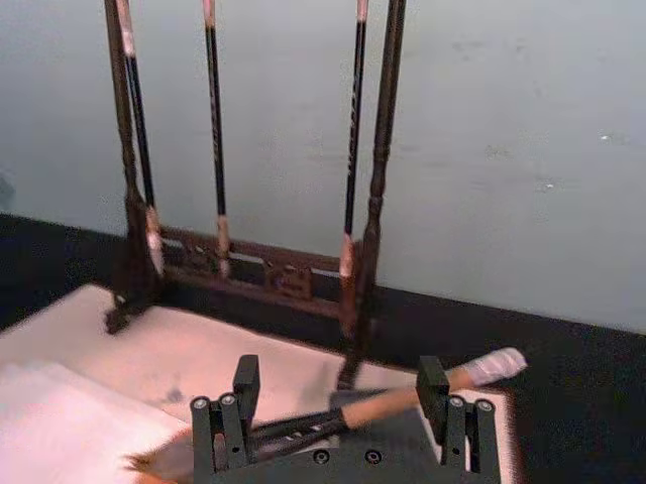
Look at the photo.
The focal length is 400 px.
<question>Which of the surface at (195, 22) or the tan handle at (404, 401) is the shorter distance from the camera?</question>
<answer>The tan handle at (404, 401) is nearer the lens.</answer>
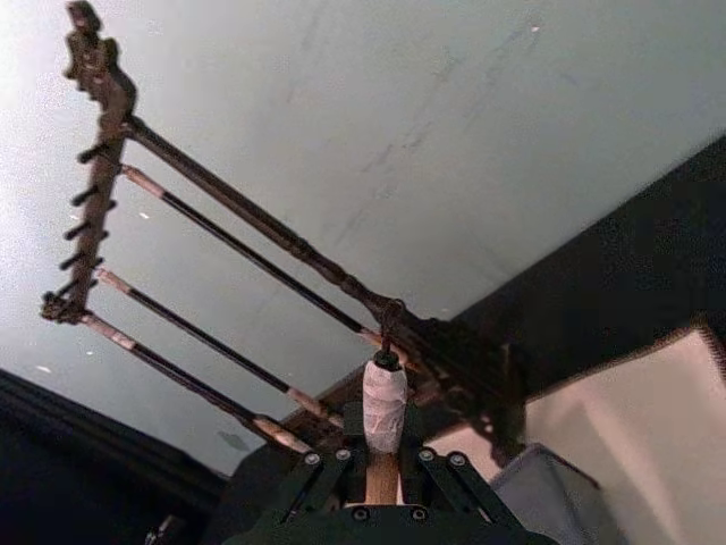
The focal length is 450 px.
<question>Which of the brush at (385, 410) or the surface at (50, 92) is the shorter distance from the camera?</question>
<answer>The brush at (385, 410) is nearer the lens.</answer>
